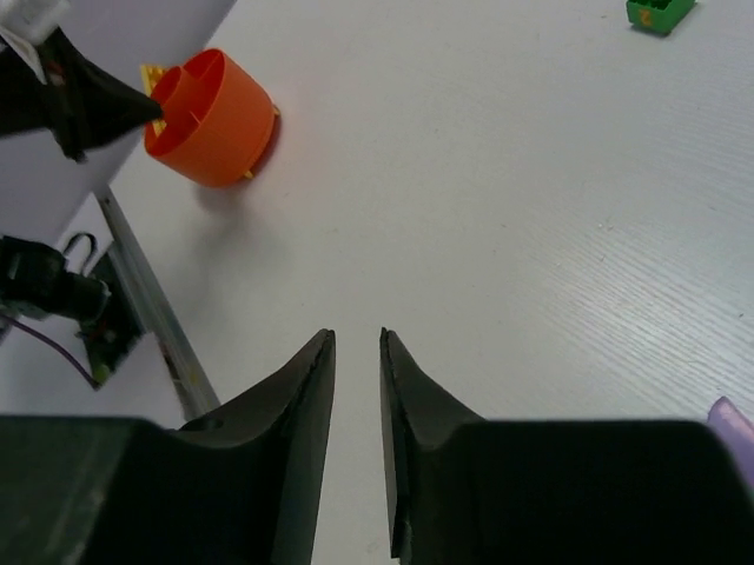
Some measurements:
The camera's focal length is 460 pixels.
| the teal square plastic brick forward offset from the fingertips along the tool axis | 10.9 inches |
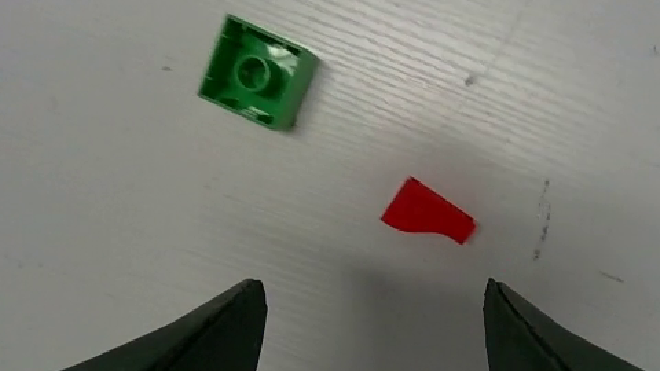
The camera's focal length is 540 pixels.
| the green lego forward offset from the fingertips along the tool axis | 3.7 inches |
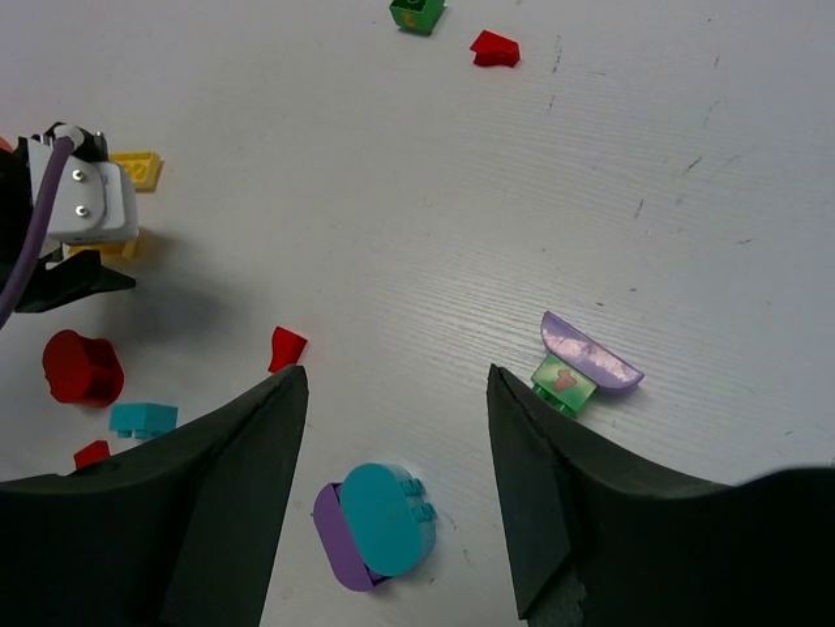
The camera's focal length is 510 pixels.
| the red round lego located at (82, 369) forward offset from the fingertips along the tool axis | 5.2 inches |
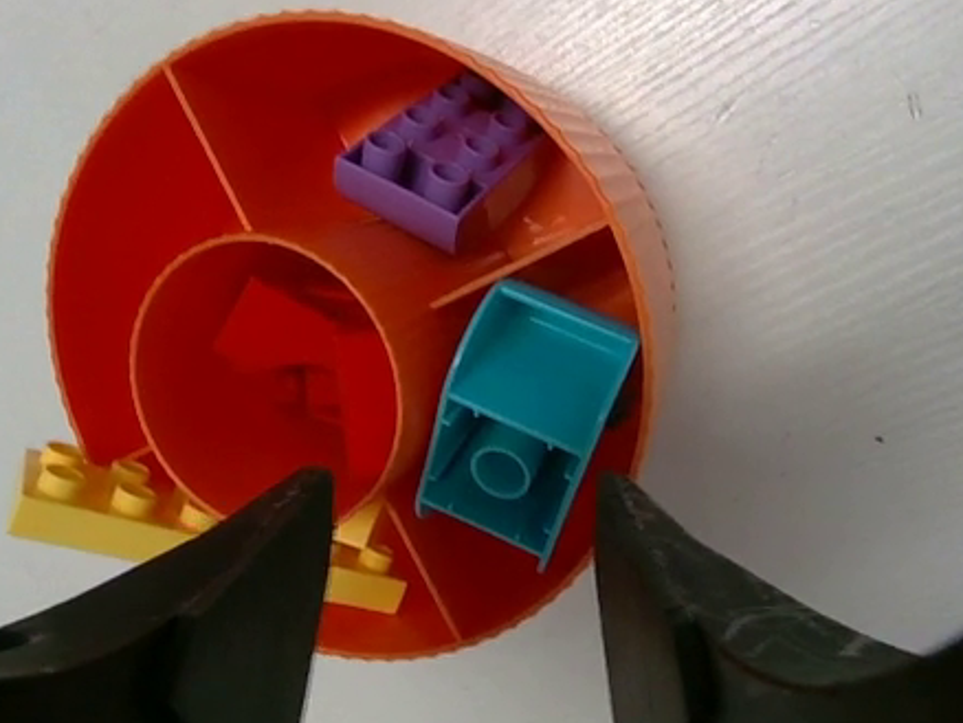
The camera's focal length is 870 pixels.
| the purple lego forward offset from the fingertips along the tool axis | 3.0 inches |
